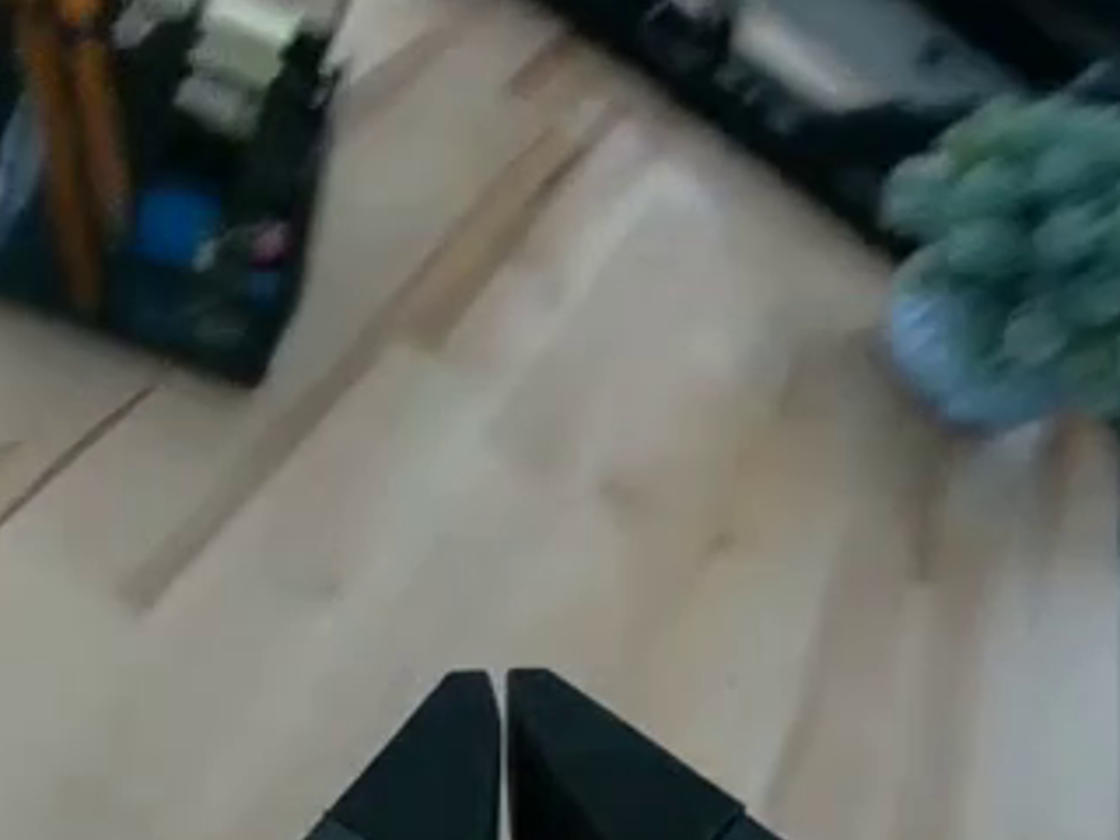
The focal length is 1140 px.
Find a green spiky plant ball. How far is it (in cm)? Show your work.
Position in the image: (1083, 215)
Endpoints: (1070, 103), (1099, 413)
Size in pixels = sqrt((1099 - 1070)^2 + (413 - 103)^2) = 311 px
Real size: about 12.6 cm
Distance from the camera = focal length * real size / size in pixels = 1140 * 12.6 / 311 = 46.2 cm
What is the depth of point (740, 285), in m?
0.52
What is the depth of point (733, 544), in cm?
41.4
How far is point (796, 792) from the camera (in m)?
0.36
